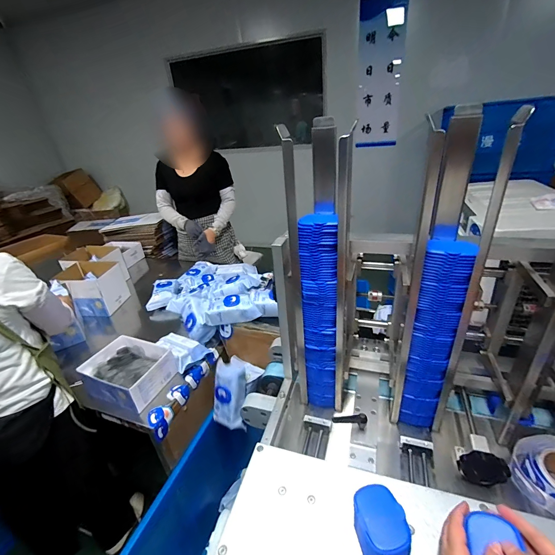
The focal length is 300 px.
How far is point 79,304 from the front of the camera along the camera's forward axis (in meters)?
1.414

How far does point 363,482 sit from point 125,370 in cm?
88.8

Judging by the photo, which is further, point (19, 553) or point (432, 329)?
point (19, 553)

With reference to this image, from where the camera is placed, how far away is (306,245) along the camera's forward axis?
513mm

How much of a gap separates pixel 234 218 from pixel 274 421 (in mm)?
1383

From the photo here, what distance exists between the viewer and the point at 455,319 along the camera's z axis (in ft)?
1.626

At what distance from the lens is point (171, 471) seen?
1.001 m

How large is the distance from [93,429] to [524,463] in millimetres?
1216

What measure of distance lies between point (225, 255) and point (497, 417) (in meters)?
1.495

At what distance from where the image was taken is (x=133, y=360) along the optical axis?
1093 millimetres

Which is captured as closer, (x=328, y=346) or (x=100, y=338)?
(x=328, y=346)

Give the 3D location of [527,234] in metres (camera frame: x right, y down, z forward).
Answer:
(0.818, -0.139, 0.984)

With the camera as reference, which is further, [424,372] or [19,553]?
[19,553]

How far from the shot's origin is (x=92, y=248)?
70.16 inches

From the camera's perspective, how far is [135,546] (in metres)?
0.883

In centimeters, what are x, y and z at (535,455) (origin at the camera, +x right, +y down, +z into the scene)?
(44.3, 30.5, 51.7)

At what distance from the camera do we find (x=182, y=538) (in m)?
1.060

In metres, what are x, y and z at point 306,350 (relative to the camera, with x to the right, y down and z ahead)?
(0.060, 0.153, 0.632)

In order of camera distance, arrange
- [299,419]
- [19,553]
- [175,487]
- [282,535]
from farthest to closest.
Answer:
1. [19,553]
2. [175,487]
3. [299,419]
4. [282,535]

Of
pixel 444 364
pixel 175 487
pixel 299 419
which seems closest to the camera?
pixel 444 364

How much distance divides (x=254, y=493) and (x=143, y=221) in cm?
196.8

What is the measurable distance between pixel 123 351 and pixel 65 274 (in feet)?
2.163

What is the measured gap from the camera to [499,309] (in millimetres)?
614
